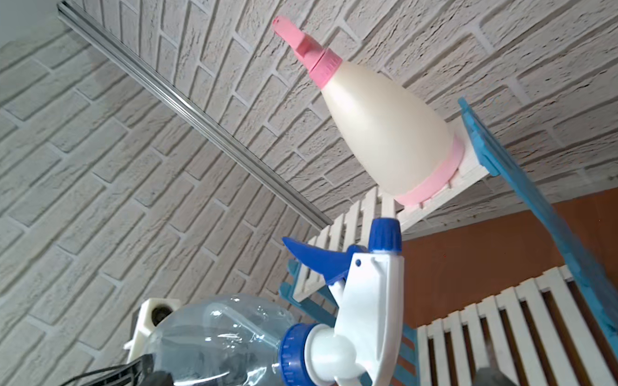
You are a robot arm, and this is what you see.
Q1. So how far away from us is the point at <205, 17> in this picture?
A1. Approx. 0.631 meters.

Q2. Which is nearest the camera out of the point at <120, 186> and the point at <217, 162>?
A2. The point at <120, 186>.

Q3. Say the depth of the point at <144, 291>.
A3. Approx. 0.693 meters.

Q4. The point at <150, 142> — depth?
A4. Approx. 0.794 meters.

Q5. The point at <27, 83> and the point at <465, 64>: which of them is farther from the lens?
A5. The point at <27, 83>.

